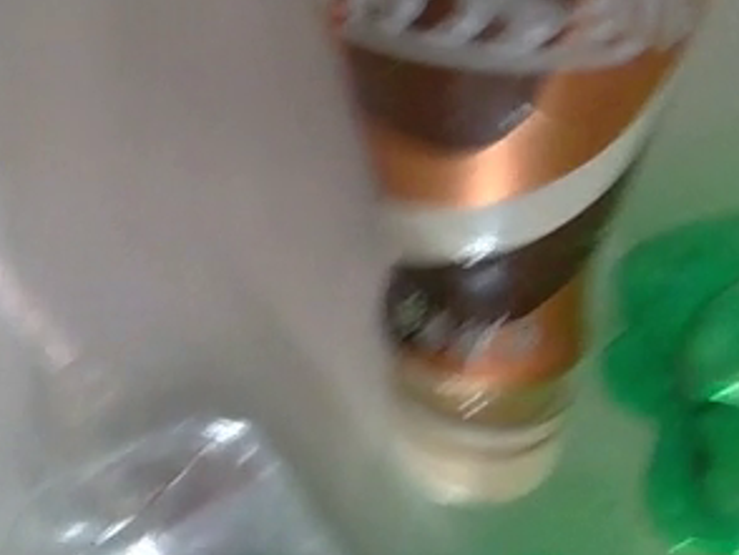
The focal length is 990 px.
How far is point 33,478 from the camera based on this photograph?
204 mm

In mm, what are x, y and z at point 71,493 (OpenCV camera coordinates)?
(-62, 45, 203)

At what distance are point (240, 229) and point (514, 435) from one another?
0.062 meters

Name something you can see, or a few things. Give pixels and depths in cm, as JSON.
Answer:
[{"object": "brown-orange bottle", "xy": [516, 26], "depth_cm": 12.7}]

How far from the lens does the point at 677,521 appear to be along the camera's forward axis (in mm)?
185

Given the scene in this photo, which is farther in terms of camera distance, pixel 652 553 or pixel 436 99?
pixel 652 553

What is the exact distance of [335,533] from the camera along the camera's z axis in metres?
0.220

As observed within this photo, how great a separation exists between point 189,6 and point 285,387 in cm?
7.9

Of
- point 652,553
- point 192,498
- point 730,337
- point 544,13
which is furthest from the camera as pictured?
point 652,553

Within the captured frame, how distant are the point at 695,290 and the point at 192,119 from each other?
3.64 inches

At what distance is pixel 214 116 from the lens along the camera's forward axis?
7.09 inches

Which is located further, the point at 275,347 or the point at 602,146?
the point at 275,347

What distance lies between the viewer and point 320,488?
21.5 cm

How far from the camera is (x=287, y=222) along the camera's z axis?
0.190 m

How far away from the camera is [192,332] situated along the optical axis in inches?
7.72

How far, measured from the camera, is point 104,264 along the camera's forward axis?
0.616 feet

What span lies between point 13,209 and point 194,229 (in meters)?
0.035

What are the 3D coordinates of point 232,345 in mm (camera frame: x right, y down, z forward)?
(-28, 14, 199)
